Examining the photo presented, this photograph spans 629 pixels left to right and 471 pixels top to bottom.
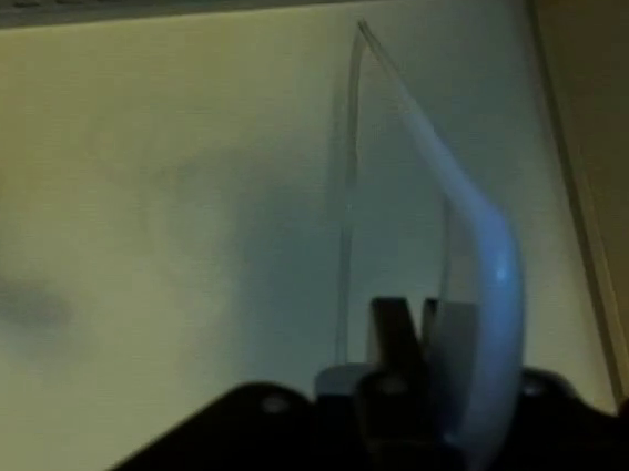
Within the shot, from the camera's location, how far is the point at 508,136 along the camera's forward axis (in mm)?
787

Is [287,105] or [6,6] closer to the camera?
[6,6]

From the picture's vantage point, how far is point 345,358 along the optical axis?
2.291 feet

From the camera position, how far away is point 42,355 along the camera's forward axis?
0.606 metres

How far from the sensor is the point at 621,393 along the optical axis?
79.2 centimetres

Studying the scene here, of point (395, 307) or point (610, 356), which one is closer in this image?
point (395, 307)

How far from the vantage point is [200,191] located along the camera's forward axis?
668 mm

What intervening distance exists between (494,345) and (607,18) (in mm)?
679

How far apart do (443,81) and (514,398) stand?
2.197ft

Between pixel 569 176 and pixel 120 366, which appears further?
pixel 569 176

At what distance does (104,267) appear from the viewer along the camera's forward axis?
2.070ft

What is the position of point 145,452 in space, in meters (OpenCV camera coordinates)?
(-0.023, 0.029, 0.107)

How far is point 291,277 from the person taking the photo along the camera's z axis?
688 mm

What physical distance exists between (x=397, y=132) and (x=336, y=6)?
4.91 inches

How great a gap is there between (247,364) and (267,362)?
0.057ft

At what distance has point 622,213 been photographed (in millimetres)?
752

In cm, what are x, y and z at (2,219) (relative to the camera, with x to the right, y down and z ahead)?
(-23.8, -1.2, 60.7)

